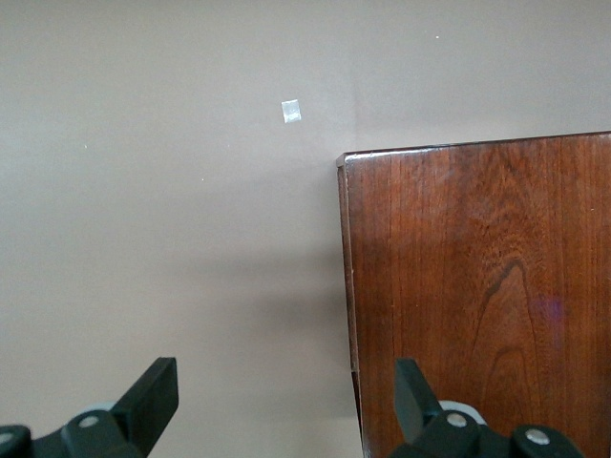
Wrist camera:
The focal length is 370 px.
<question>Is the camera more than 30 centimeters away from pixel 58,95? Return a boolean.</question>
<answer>True</answer>
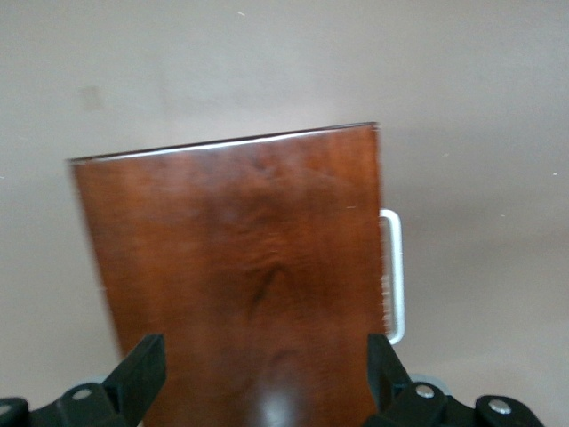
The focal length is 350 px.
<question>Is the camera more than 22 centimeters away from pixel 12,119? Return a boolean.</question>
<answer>True</answer>
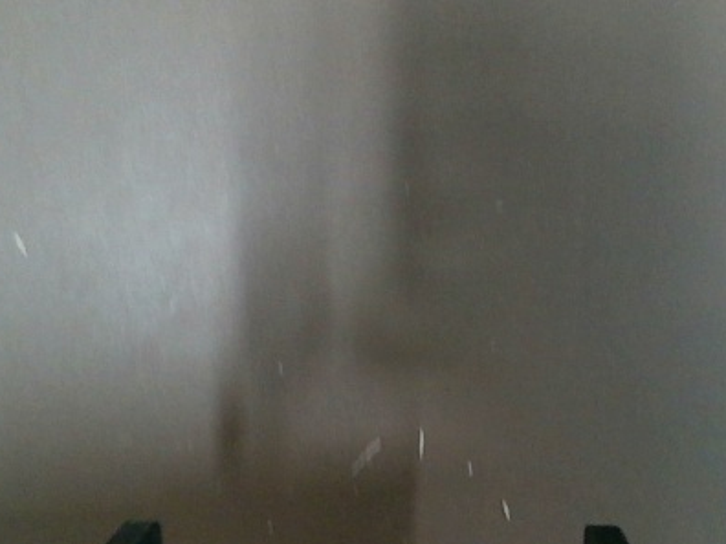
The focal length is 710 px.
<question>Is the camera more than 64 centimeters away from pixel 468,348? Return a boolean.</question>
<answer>False</answer>
